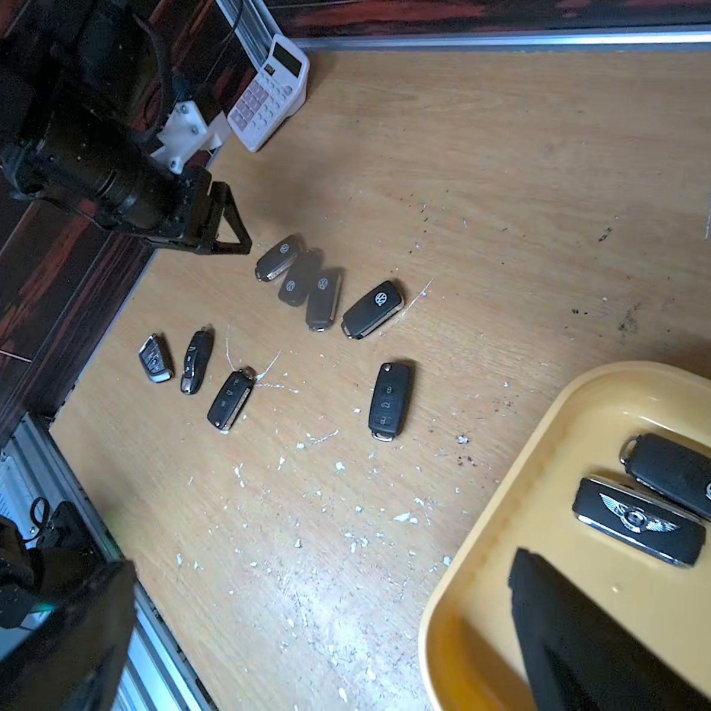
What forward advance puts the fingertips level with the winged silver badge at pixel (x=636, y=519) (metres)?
0.125 m ahead.
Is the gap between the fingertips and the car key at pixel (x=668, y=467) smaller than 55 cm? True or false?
True
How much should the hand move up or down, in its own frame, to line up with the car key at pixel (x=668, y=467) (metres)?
The up/down move of the end effector in its own frame that lines it up with the car key at pixel (x=668, y=467) is 0.092 m down.
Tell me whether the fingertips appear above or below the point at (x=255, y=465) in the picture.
In the picture, the fingertips are below the point at (x=255, y=465).
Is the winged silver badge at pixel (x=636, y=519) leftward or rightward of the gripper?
right
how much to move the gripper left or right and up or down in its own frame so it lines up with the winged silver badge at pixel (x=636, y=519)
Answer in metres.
You'd move 0.208 m to the right and 0.119 m down.
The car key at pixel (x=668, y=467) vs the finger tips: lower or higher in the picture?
In the picture, the car key at pixel (x=668, y=467) appears higher than the finger tips.
